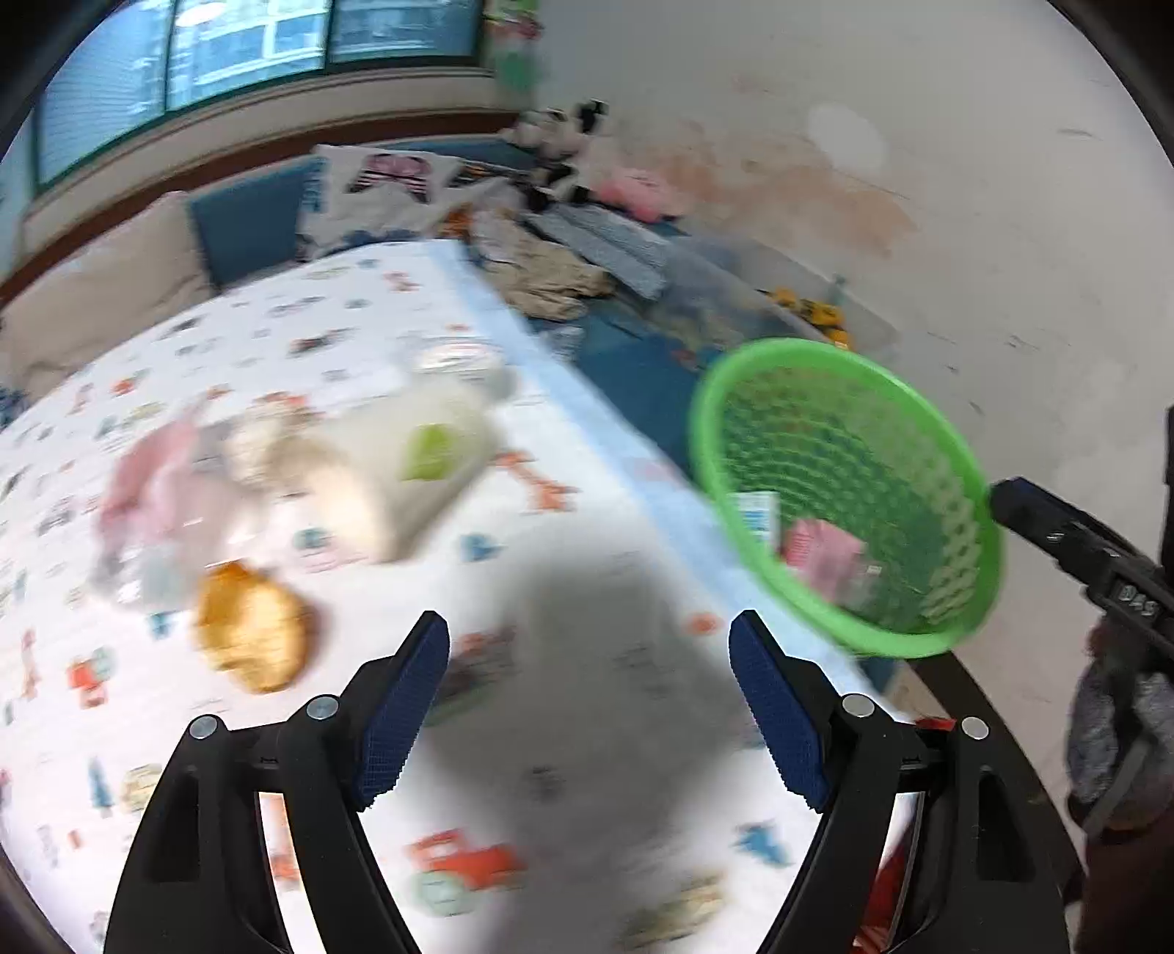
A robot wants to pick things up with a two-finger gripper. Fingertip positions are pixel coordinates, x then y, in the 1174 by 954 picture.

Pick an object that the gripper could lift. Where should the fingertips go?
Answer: [[305, 466], [404, 548]]

